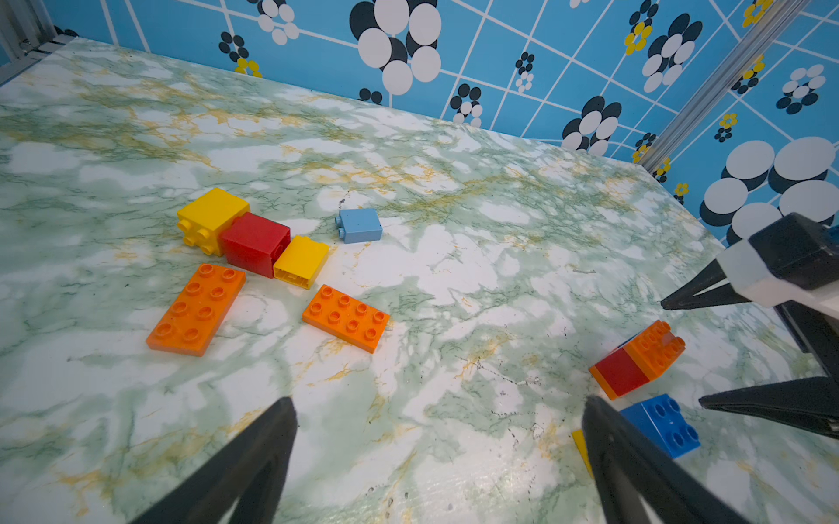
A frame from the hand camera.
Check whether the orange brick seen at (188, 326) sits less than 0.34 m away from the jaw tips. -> yes
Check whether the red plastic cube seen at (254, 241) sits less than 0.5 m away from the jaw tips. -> yes
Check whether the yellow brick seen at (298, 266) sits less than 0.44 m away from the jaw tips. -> yes
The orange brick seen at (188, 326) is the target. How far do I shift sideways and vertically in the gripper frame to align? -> 0.170 m left and 0.050 m down
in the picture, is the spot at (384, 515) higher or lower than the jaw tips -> lower
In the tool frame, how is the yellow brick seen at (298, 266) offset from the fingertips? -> 0.117 m left, 0.041 m down and 0.158 m forward
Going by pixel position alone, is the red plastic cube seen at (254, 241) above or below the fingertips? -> above
